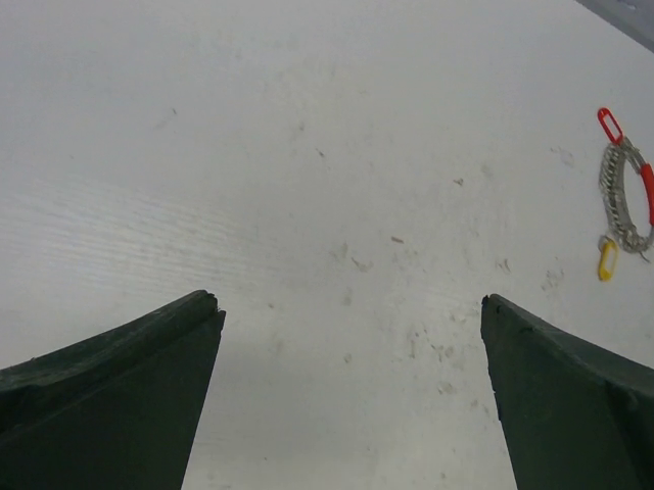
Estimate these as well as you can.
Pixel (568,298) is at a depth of 17.8 inches.
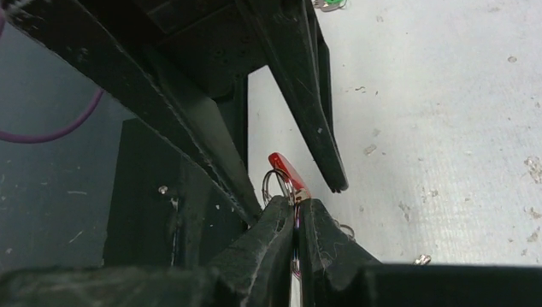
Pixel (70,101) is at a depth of 17.5 inches.
